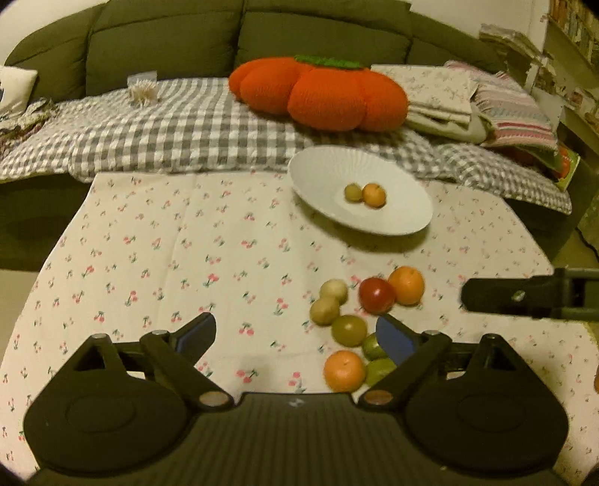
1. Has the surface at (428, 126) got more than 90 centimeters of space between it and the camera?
no
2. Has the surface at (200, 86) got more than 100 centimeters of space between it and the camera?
no
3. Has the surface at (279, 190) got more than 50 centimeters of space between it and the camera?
no
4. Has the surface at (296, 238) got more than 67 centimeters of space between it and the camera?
no
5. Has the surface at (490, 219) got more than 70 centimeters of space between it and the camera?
no
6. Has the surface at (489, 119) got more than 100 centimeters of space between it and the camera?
no
